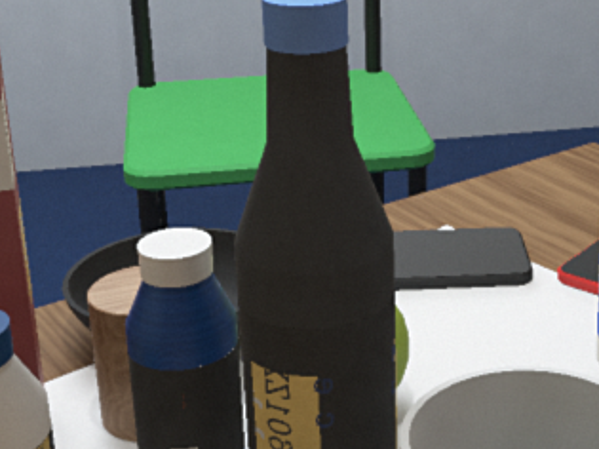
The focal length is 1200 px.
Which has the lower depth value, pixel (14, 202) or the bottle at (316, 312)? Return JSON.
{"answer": "bottle at (316, 312)"}
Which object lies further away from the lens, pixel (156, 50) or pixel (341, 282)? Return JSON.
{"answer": "pixel (156, 50)"}
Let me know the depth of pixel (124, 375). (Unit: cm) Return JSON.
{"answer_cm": 57.4}
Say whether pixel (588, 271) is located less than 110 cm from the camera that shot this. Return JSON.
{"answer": true}
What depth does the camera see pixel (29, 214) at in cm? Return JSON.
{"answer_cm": 273.8}
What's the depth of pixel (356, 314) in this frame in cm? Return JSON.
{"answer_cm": 44.3}
